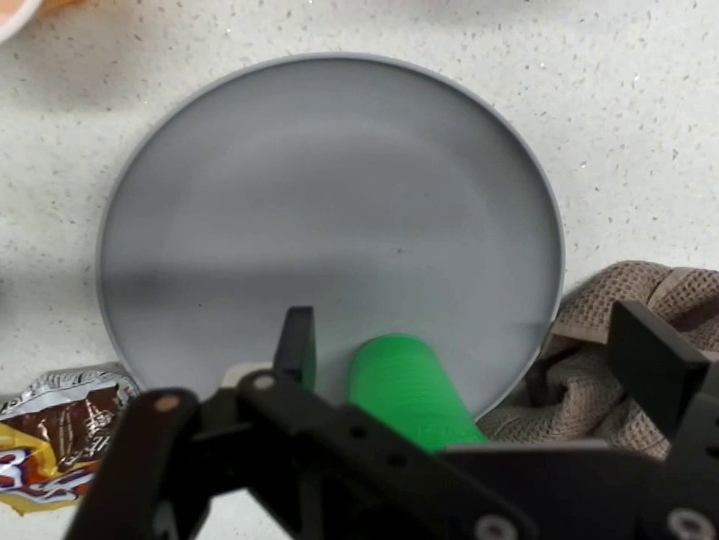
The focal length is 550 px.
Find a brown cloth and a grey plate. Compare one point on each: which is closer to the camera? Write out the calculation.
Brown cloth: pixel (708, 302), depth ≈ 33.4 cm
Grey plate: pixel (335, 188), depth ≈ 30.0 cm
Depths: 30.0 < 33.4
Closer: grey plate
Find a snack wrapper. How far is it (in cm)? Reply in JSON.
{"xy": [29, 447], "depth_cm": 32.3}
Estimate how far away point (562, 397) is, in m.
0.333
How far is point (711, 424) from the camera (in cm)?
8.9
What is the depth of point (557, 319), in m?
0.330
